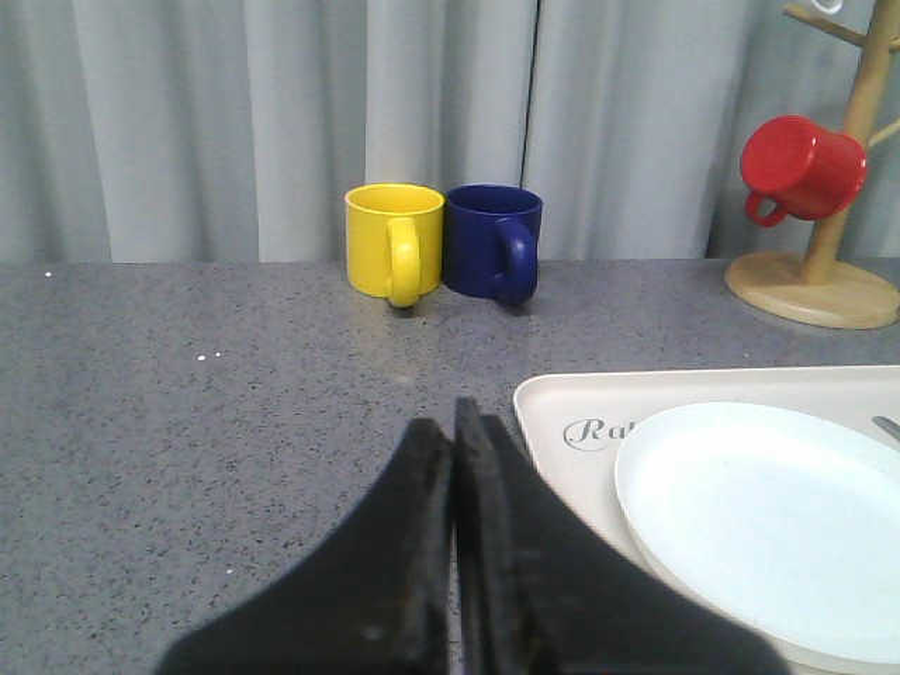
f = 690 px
- Which way should the red mug seen at 798,165 be pushed to move it toward the nearest side edge of the photo, right or left?
- right
- In the camera view, does sliding the yellow mug seen at 395,218 away from the red mug seen at 798,165 mean moving it left or right?
- left
- Which side of the yellow mug seen at 395,218, left or right from the camera's view, is farther from the wooden mug tree seen at 813,288 for a hand to reach in?
- left
- When a scanner sweeps this picture from top to bottom, does it reach the wooden mug tree seen at 813,288 earlier than the red mug seen at 798,165?
- no
- In a selfie-style mirrored version of this photo, is the round white plate seen at 761,509 on the right side?
- no
- Does the wooden mug tree seen at 813,288 come after or before the image centre in a left-to-right scan?
- after
